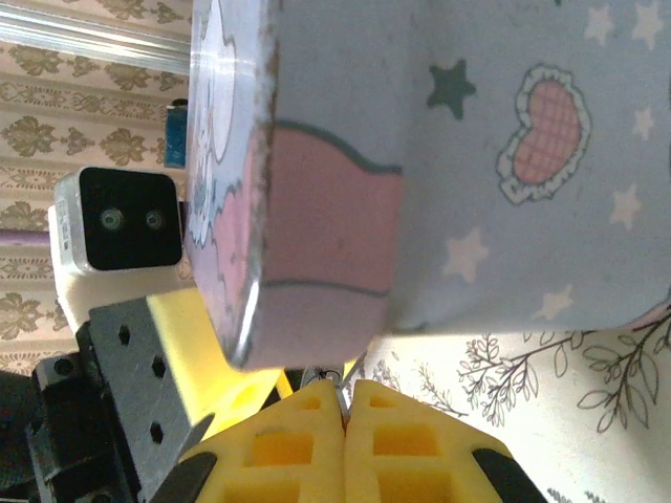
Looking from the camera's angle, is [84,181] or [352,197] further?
[84,181]

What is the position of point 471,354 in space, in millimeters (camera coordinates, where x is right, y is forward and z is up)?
(39, 120, -31)

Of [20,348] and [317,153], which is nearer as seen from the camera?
[317,153]

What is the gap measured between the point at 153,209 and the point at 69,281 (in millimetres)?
43

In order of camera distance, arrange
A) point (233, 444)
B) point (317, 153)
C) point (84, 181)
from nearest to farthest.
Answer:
point (317, 153) → point (233, 444) → point (84, 181)

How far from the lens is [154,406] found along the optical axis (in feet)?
0.353

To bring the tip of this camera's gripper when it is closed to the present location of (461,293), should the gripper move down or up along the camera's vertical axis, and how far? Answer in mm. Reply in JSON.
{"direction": "up", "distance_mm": 29}

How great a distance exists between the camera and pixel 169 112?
570 millimetres

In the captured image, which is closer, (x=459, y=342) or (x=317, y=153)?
(x=317, y=153)

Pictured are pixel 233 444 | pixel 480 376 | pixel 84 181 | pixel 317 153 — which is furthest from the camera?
pixel 84 181

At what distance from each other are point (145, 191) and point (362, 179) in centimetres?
15.1

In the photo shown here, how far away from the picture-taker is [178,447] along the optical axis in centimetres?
10.1

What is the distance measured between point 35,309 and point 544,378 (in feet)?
2.358

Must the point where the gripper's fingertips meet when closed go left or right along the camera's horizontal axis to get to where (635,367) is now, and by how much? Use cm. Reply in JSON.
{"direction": "right", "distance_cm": 5.6}

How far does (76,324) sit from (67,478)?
0.192ft

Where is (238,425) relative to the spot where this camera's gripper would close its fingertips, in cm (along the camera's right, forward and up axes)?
(-1.9, -2.0, 0.4)

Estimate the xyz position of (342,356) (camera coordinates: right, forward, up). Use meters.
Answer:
(0.001, 0.061, -0.016)

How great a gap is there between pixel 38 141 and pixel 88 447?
27.56 inches

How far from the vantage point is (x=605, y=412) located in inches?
3.28

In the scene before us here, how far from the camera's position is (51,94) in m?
0.666

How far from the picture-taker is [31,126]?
0.647m

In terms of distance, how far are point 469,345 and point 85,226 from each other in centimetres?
14.1

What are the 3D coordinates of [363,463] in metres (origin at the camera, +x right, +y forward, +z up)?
(0.004, 0.061, -0.032)

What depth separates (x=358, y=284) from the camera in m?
0.052

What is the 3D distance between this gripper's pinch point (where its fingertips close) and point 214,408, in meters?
0.032

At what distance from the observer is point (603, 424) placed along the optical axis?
0.274 ft

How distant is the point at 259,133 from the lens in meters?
0.045
